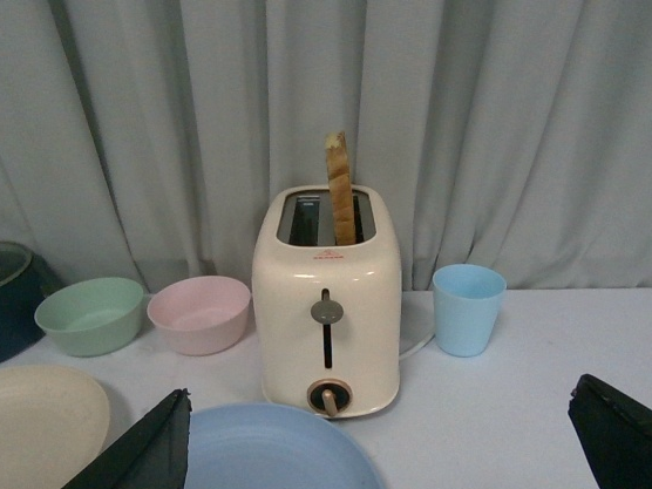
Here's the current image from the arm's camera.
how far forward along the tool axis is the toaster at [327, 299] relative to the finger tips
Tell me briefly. Estimated 0.229m.
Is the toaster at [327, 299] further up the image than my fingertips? Yes.
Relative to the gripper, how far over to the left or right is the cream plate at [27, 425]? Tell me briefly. 0.285m to the left, more or less.
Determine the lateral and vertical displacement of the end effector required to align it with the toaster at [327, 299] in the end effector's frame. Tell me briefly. It's 0.006m to the left and 0.118m down.
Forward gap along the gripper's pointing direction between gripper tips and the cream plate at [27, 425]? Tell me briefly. I'd say 0.232m.
